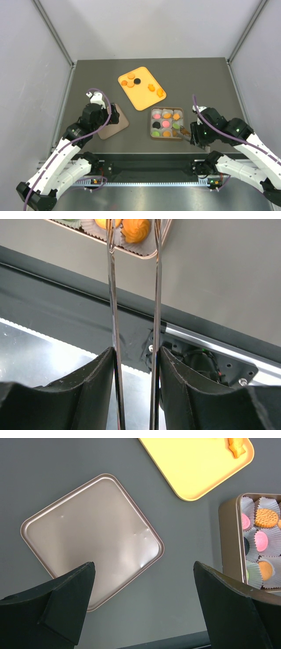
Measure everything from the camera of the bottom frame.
Calculate the distance from the spot at pixel column 160, row 477 to the square tin at column 229, row 543. Use m.
=> 0.187
How far into the scene is the square tin at column 229, row 543, counting from the camera (m)?
=> 0.331
Please verify whether the lens is less than 0.4 meters from the tan square lid at column 88, row 539. Reply YES or NO.
=> YES.
What's the distance to the spot at pixel column 168, row 570 from the camera position (m)?
=> 0.330
At what distance from the camera does the spot at pixel column 183, row 627 appear (m)?
=> 0.328
Measure the straight-line distance from the spot at pixel column 183, row 627 to the tan square lid at column 88, row 539. Use m.
=> 0.245
Can you tell me whether the spot at pixel column 200, row 571 or the spot at pixel column 148, row 630 is closer to the camera?
=> spot at pixel column 200, row 571
Please compute the straight-line distance between the spot at pixel column 200, row 571 and the spot at pixel column 168, row 570. Use m.
=> 0.202
